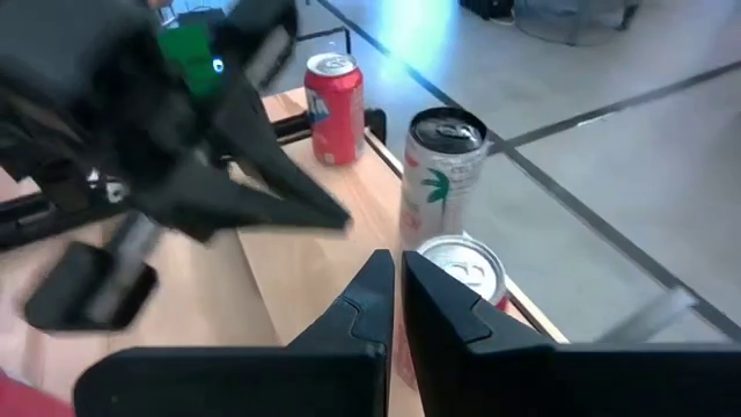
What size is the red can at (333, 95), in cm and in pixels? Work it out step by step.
Real size ≈ 12.7 cm
Opposite edges: (331, 53), (338, 165)
Size in pixels = √((338 − 331)² + (165 − 53)²) = 112 px
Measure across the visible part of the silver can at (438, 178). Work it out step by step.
Real size ≈ 5.2 cm
Opposite edges: (403, 176), (476, 181)
Size in pixels = √((476 − 403)² + (181 − 176)²) = 73 px
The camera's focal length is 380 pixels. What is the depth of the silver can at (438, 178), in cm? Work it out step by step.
Distance = focal length × real size ÷ size in pixels = 380 × 5.2 ÷ 73 = 27.1 cm
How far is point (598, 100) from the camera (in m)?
2.168
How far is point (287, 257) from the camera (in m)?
0.376
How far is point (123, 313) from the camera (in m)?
0.171
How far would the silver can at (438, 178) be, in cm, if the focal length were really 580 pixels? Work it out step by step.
Distance = focal length × real size ÷ size in pixels = 580 × 5.2 ÷ 73 = 41.3 cm
